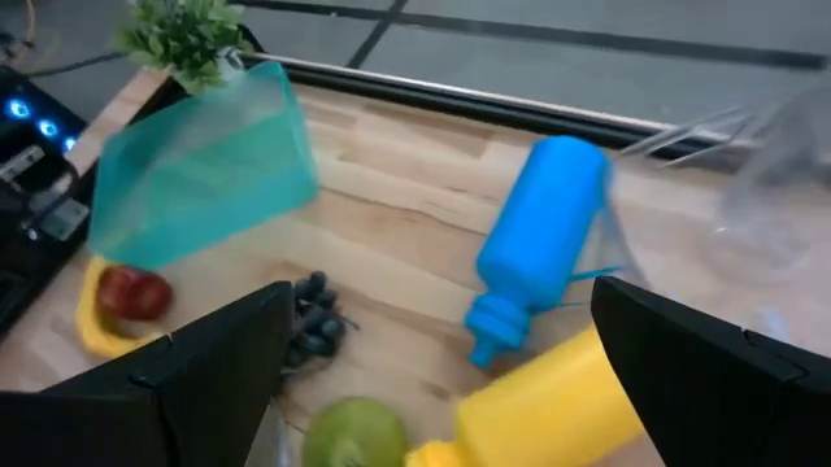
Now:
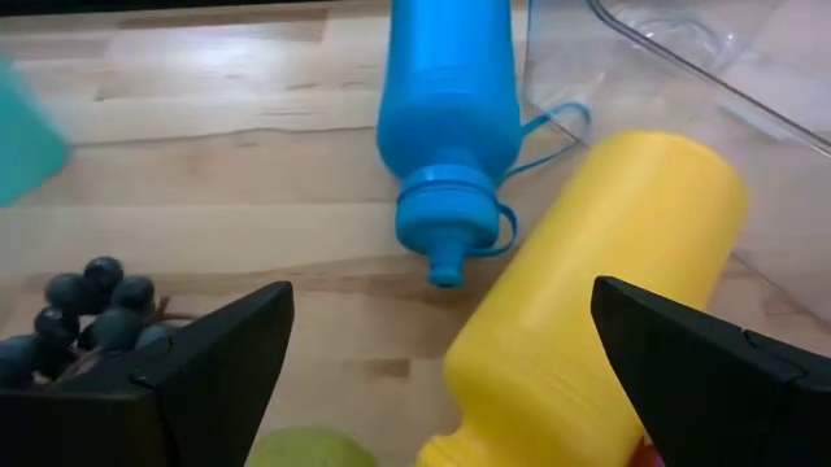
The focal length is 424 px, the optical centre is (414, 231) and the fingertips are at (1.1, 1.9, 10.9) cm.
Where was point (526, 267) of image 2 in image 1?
[513, 379]
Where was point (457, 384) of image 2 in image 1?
[456, 421]
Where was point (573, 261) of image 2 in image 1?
[530, 391]
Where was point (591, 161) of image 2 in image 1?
[576, 338]
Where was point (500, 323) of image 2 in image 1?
[482, 402]
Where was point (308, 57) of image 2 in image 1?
[468, 168]
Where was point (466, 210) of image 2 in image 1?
[498, 331]
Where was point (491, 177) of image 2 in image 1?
[528, 313]
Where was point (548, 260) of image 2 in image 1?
[524, 381]
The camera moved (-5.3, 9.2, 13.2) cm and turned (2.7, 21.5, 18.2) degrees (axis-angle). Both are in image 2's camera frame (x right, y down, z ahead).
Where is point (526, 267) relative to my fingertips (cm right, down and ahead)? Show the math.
Match in image 1: (513, 379)
Lens distortion: small
Without the rotation = (513, 379) rotated by (-2.7, -21.5, -18.2) degrees = (398, 383)
Disparity in x = 398 - 526 = -128 px
Pixels from centre = 398 - 414 = -16 px
Depth = (focal length × move right - pixels from centre × move ahead) / disparity = (424 × (-5.3) - (-16) × 13.2) / (-128) = (-2247.2 - (-211.2)) / (-128) = -2036 / (-128) = 15.9 cm
Right of the camera = (x - centre x) × depth / focal length = (526 - 414) × 15.9 / 424 = 4.2 cm
Down from the camera = (y - centre y) × depth / focal length = (267 - 231) × 15.9 / 424 = 1.3 cm
Offset = (right, down, depth) - fingertips = (4.2, 1.3, 15.9) - (1.1, 1.9, 10.9) = (3.1, -0.6, 5.0) cm
Between the fingers? no
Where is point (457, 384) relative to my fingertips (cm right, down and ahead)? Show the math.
Match in image 1: (456, 421)
Lens distortion: small
Without the rotation = (456, 421) rotated by (-2.7, -21.5, -18.2) degrees = (359, 449)
Disparity in x = 359 - 457 = -98 px
Pixels from centre = 359 - 414 = -55 px
Depth = (focal length × move right - pixels from centre × move ahead) / disparity = (424 × (-5.3) - (-55) × 13.2) / (-98) = (-2247.2 - (-726)) / (-98) = -1521.2 / (-98) = 15.5 cm
Right of the camera = (x - centre x) × depth / focal length = (457 - 414) × 15.5 / 424 = 1.6 cm
Down from the camera = (y - centre y) × depth / focal length = (384 - 231) × 15.5 / 424 = 5.6 cm
Offset = (right, down, depth) - fingertips = (1.6, 5.6, 15.5) - (1.1, 1.9, 10.9) = (0.5, 3.7, 4.6) cm
Between the fingers? no
